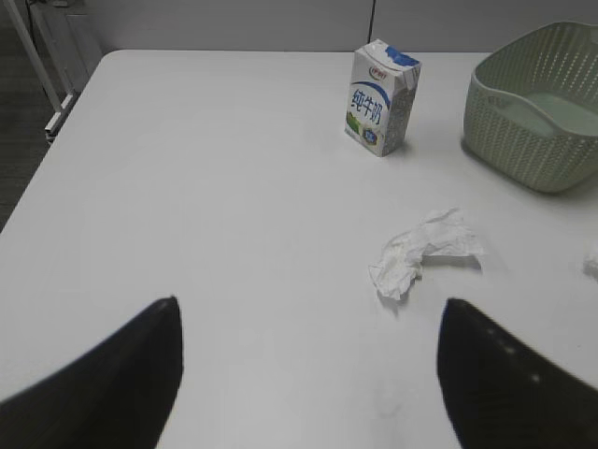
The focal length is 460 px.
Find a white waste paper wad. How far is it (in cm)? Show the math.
Position in the image: (443, 234)
Edge pixels: (372, 279), (467, 227)
Apparent size = sqrt((467 - 372)^2 + (279 - 227)^2) = 108 px
True size: about 10.6 cm
Depth = focal length * true size / apparent size = 460 * 10.6 / 108 = 45.1 cm
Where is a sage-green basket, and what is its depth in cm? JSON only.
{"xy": [530, 125], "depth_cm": 44.4}
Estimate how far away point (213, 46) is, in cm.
70.3
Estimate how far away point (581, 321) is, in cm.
39.2
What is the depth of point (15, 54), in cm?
207.1
